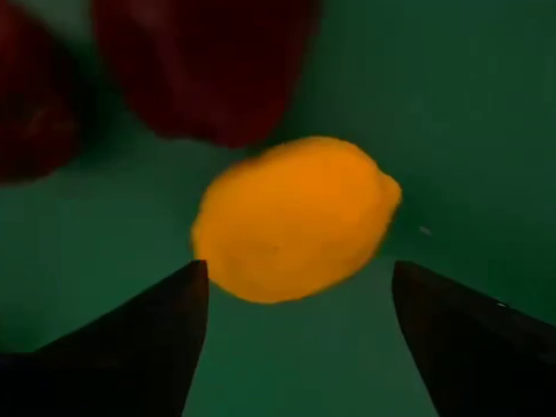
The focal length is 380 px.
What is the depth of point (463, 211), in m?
0.145
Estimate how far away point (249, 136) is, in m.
0.119
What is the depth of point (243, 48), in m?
0.107
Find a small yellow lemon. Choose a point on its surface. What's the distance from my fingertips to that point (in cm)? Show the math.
Where the fingertips would meet: at (305, 274), depth ≈ 10.9 cm
Small yellow lemon: at (294, 220), depth ≈ 11.5 cm
Ahead = object depth − fingertip depth = 11.5 − 10.9 = 0.6 cm
Right of the fingertips ≈ -0.3 cm
Down from the fingertips ≈ -1.5 cm
Straight-line distance = √(ahead² + right² + down²) = √(0.6² + (-0.3)² + (-1.5)²) = 1.6 cm
